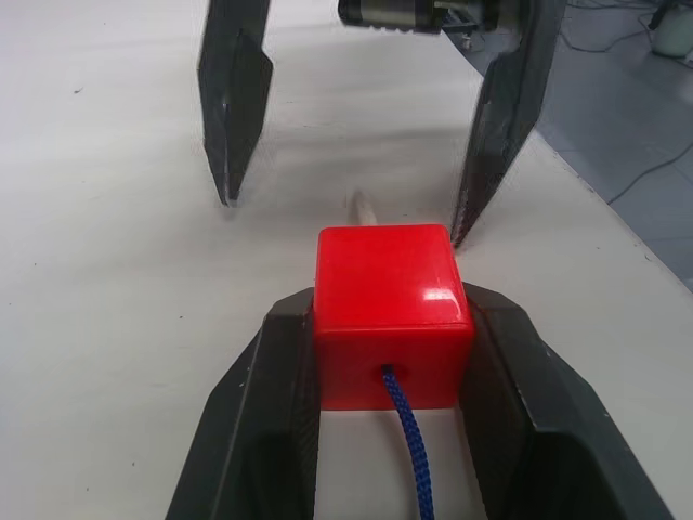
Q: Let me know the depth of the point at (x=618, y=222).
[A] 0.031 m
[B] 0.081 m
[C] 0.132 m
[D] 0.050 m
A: [C]
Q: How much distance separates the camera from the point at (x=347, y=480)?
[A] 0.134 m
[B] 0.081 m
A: [B]
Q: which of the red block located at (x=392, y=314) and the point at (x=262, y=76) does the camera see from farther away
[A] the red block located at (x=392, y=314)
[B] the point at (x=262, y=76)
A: [B]
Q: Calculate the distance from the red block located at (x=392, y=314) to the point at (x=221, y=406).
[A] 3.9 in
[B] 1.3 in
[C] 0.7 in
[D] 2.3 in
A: [B]
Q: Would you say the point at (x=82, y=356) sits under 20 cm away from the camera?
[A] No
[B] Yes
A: [B]
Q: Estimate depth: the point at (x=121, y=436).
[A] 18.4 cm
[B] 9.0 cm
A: [B]
